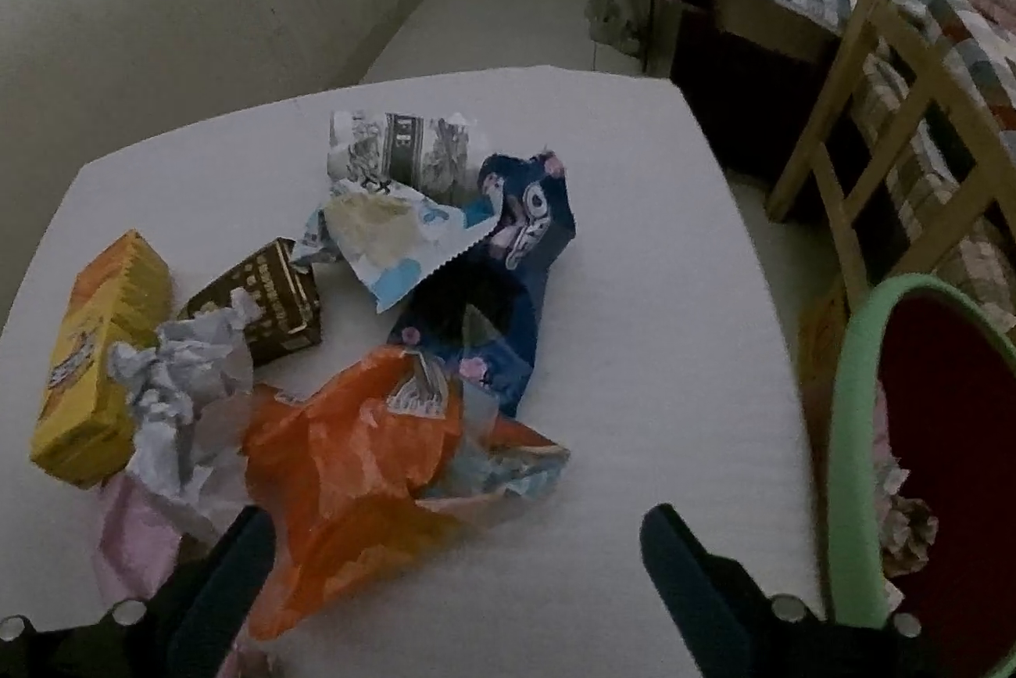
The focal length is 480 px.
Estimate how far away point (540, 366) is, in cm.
20.8
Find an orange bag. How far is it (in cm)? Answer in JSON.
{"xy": [341, 467], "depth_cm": 14.6}
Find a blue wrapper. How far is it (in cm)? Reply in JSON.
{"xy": [476, 311], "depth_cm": 19.6}
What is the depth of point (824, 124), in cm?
54.3
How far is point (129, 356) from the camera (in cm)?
13.1
